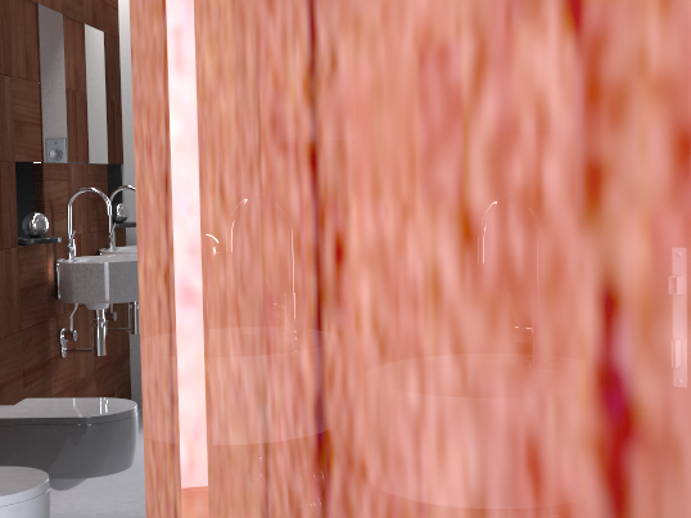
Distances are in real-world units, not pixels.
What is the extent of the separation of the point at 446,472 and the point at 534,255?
7 cm

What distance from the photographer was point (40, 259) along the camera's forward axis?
334 centimetres

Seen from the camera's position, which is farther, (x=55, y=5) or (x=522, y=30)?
(x=55, y=5)

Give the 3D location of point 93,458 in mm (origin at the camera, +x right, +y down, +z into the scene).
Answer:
(-745, 587, 3371)

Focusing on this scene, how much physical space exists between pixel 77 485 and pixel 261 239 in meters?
3.15

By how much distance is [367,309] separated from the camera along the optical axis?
311 millimetres

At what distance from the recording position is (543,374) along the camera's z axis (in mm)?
226

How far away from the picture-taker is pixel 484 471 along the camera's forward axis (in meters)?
0.25

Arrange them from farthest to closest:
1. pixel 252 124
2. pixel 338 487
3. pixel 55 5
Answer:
pixel 55 5, pixel 252 124, pixel 338 487

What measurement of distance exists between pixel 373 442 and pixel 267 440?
0.10m

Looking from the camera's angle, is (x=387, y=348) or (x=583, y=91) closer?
(x=583, y=91)

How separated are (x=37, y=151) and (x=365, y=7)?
315 centimetres

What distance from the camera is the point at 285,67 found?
37 cm

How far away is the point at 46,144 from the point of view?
3307mm

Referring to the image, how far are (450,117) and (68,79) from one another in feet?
10.4

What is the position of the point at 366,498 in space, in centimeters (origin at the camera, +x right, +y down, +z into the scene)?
(1, 7, 32)

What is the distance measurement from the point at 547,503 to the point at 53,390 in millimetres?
3281

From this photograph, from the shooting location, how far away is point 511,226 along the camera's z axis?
9.3 inches

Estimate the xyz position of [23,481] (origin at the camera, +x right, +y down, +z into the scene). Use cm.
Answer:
(-82, 57, 292)

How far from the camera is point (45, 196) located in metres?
3.32

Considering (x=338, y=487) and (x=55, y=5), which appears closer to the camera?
(x=338, y=487)

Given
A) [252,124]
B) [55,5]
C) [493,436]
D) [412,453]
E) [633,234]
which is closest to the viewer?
[633,234]

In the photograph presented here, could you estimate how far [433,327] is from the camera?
27 cm
